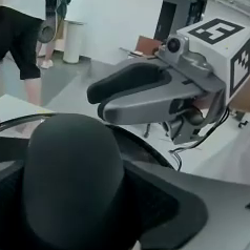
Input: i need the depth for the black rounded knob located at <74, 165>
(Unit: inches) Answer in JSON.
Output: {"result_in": 3.9}
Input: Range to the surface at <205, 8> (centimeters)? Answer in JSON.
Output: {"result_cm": 426.7}
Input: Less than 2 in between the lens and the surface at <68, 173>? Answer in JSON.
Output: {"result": false}
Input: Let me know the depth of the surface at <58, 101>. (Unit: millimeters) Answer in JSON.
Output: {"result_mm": 1669}
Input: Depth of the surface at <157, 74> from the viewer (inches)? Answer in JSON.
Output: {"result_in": 7.7}
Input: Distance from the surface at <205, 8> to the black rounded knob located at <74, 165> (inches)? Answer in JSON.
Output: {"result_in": 241.8}
